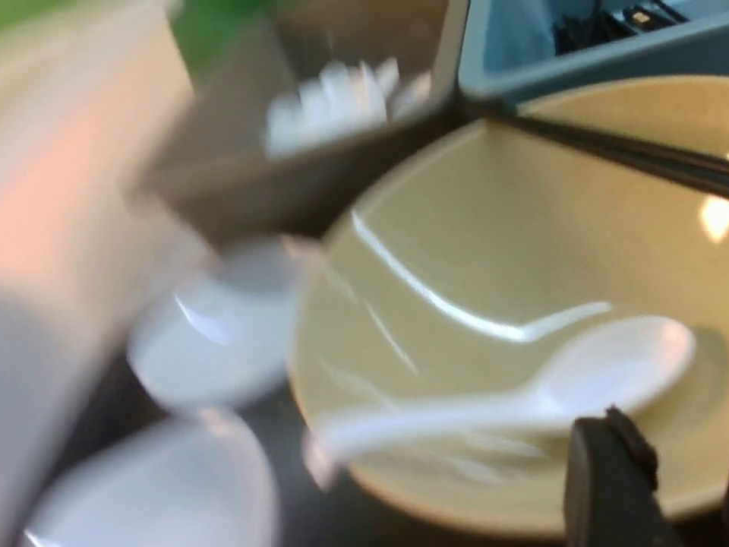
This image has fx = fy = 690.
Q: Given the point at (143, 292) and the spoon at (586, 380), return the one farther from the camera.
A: Comparing the point at (143, 292) with the spoon at (586, 380), the object at greater depth is the point at (143, 292).
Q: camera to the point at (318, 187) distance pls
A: As far as I can tell, the point at (318, 187) is 16.6 inches from the camera.
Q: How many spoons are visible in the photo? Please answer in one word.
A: One
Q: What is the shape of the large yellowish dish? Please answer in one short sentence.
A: The dish is round.
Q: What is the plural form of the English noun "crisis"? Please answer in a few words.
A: The plural is "crises".
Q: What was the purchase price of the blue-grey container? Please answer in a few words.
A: The photo cannot tell.
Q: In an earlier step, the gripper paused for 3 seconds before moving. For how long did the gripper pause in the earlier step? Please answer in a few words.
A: 3 seconds
